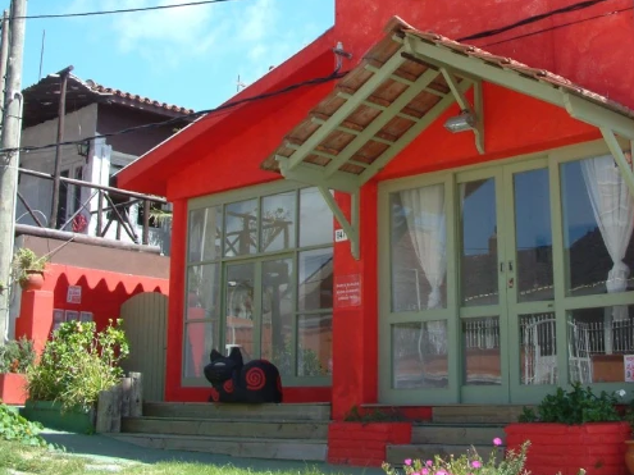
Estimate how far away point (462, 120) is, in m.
9.836
